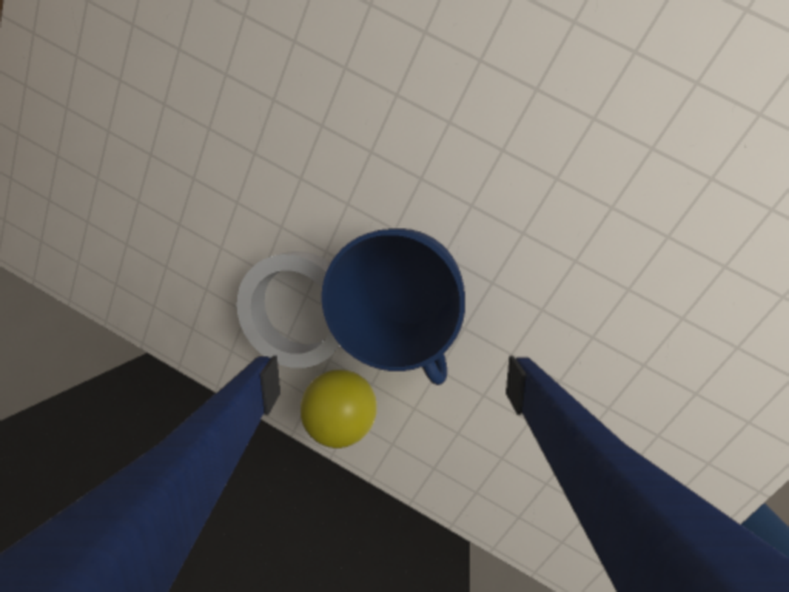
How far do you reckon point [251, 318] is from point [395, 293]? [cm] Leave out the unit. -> 13
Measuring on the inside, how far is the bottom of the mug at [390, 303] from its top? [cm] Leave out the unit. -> 7
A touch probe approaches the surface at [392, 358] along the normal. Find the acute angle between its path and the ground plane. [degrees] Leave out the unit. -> 2
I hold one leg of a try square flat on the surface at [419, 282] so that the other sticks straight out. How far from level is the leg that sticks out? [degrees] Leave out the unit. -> 90
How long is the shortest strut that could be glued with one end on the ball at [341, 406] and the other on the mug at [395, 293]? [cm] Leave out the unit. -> 4
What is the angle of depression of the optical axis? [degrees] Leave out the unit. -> 73
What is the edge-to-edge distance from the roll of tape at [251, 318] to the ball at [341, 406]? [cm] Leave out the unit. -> 1
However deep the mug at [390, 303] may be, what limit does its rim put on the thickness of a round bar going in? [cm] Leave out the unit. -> 9
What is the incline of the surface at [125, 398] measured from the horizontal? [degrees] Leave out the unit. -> 90
